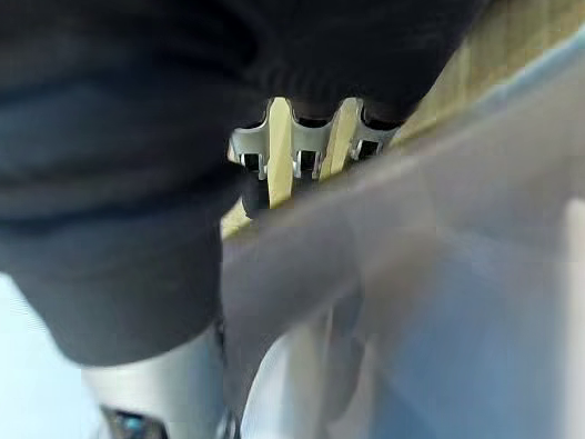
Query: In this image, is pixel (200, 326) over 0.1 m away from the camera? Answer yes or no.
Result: No
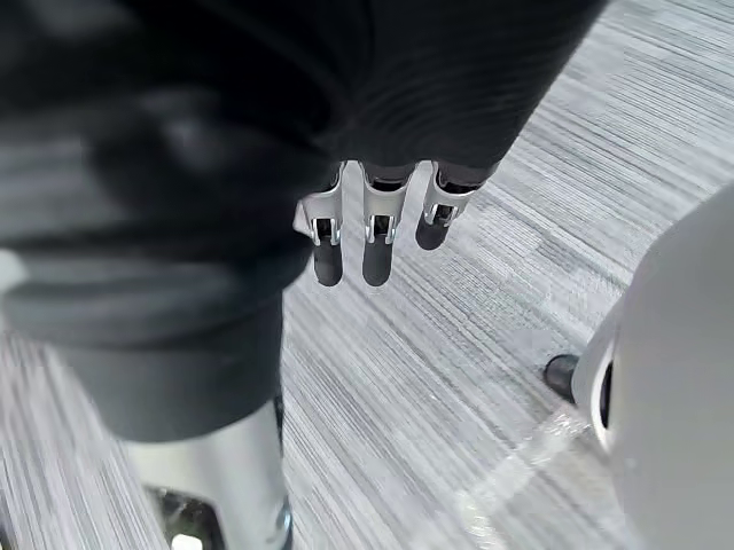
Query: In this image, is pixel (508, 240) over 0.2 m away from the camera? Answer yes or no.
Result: Yes
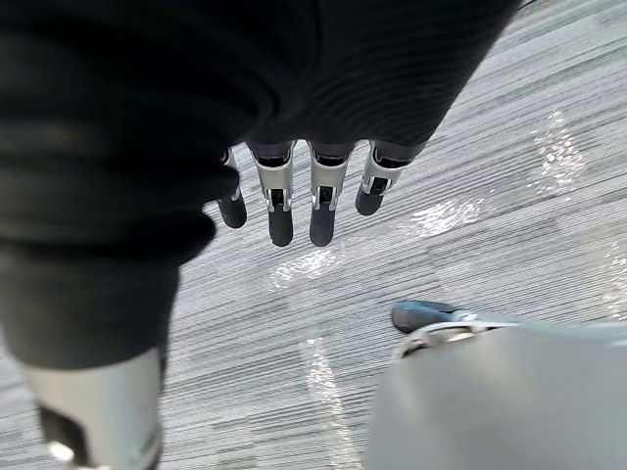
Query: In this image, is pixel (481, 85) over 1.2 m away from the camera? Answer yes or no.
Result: No
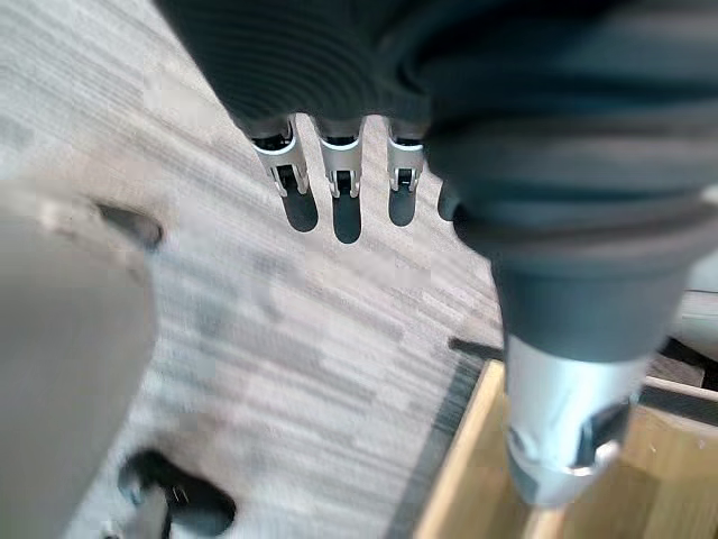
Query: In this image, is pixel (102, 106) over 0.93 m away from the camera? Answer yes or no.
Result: No
